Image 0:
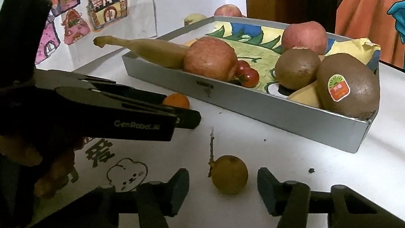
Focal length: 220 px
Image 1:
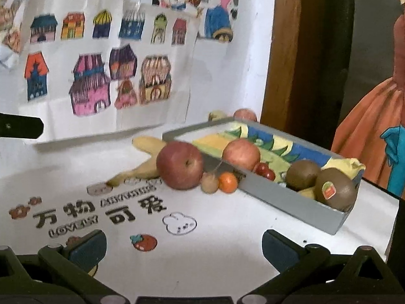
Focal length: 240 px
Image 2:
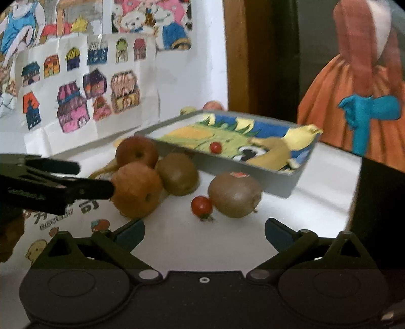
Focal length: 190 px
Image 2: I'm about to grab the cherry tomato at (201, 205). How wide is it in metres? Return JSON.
{"estimate_m": 0.026}

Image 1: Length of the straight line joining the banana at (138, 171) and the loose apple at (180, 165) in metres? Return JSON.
{"estimate_m": 0.076}

